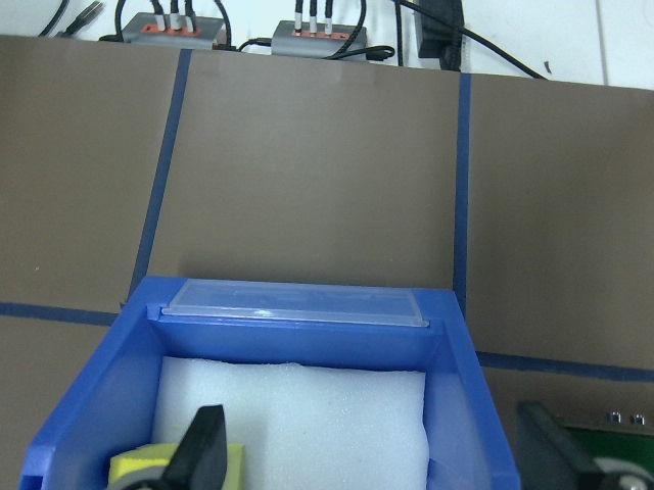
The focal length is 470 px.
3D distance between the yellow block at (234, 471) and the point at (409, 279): 0.176m
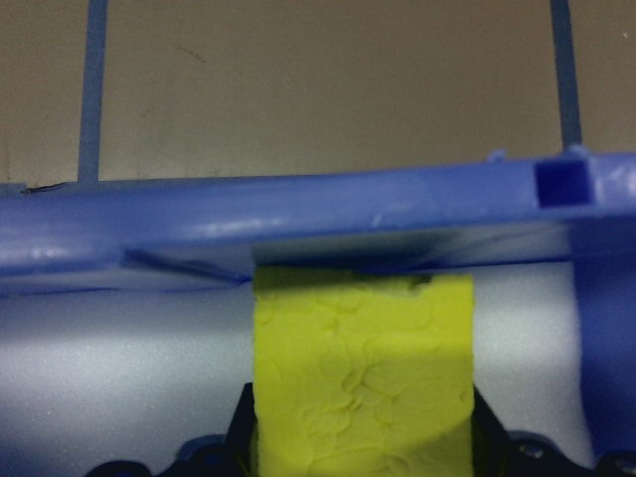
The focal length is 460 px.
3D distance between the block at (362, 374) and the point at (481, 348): 0.085m
